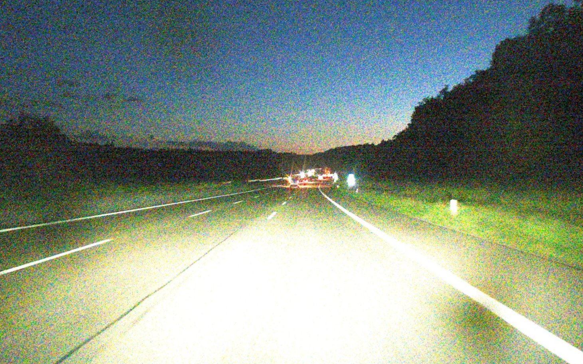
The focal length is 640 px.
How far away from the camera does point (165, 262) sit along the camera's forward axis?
12792 millimetres

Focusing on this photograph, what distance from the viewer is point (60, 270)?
37.2 ft

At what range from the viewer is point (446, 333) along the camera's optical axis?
685cm

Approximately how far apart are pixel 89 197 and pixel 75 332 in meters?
24.2

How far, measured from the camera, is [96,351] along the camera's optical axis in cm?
601

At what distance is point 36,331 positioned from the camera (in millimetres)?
6759

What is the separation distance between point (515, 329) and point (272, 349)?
2832mm

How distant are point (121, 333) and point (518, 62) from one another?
7933 centimetres

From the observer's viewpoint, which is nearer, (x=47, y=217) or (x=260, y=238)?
(x=260, y=238)

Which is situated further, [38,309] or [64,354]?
[38,309]

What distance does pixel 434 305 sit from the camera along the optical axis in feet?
27.8

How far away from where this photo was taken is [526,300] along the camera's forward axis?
8.92 m

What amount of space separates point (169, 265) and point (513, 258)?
7526mm

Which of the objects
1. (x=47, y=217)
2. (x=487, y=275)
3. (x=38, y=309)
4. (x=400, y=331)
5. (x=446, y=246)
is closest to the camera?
(x=400, y=331)

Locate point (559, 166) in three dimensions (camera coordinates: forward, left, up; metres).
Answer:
(24.20, -10.22, 0.55)

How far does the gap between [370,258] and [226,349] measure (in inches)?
321

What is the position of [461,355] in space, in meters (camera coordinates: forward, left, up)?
(5.96, -1.58, -1.55)

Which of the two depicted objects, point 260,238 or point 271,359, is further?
point 260,238

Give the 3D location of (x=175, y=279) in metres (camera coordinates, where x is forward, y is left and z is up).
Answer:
(10.54, 1.89, -1.51)

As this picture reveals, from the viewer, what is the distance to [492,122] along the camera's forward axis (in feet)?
246

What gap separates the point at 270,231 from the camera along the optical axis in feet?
69.4

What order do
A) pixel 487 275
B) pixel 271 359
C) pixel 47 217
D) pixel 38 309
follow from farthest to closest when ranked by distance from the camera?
pixel 47 217, pixel 487 275, pixel 38 309, pixel 271 359

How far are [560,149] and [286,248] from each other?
798 inches
